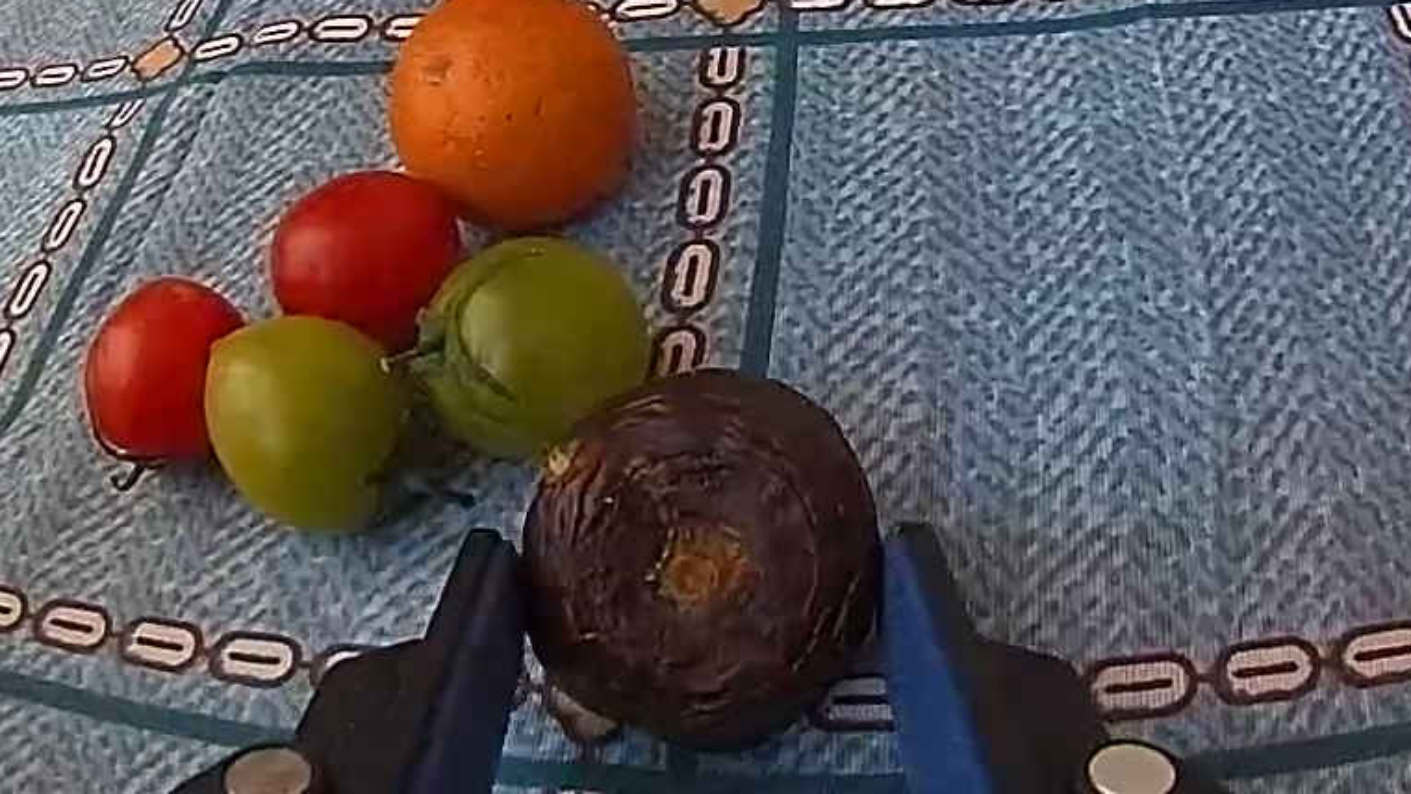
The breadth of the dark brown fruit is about 0.04 metres.
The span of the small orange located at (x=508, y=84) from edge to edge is 0.04 metres.
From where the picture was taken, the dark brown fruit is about 0.11 metres away.
